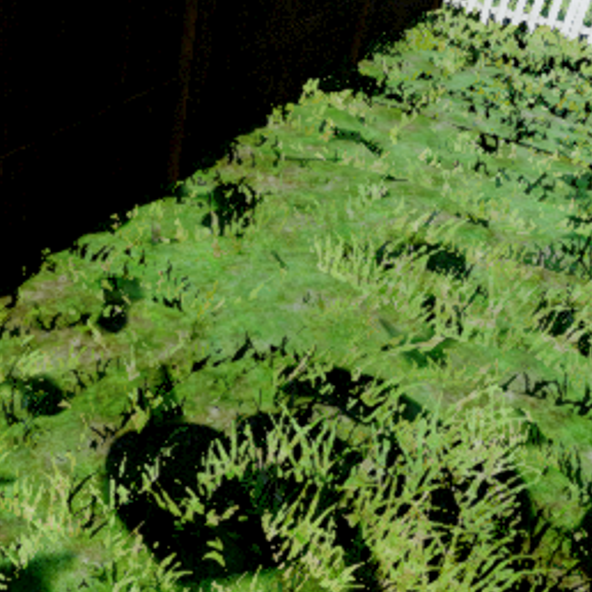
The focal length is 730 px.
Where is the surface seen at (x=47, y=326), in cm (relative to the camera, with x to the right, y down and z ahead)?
(-97, 11, 277)

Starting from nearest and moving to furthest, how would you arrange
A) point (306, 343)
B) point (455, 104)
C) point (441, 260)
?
1. point (306, 343)
2. point (441, 260)
3. point (455, 104)

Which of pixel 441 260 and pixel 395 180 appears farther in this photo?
pixel 395 180

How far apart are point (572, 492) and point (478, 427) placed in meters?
0.35

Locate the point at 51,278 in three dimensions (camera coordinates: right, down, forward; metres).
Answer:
(-1.05, -0.09, 3.02)

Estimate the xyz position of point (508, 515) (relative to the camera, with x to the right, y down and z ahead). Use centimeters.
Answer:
(62, 64, 246)

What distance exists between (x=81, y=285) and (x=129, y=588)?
1387mm

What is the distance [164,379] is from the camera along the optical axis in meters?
2.68

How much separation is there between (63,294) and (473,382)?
1653mm

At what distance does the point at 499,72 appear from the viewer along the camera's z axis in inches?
274

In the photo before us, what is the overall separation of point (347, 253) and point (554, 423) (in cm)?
120

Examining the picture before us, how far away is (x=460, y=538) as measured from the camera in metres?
2.41

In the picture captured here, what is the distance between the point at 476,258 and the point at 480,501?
1.63 m

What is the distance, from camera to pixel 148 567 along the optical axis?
6.77 feet

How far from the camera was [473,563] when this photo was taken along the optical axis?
7.70 ft

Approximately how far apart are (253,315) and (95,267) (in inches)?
28.7

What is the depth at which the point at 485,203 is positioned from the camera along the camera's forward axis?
174 inches

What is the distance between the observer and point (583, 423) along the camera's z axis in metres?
2.97

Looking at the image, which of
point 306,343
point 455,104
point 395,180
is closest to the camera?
point 306,343

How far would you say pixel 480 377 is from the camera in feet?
9.66

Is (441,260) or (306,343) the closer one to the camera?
(306,343)

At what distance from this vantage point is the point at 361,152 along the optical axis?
473cm
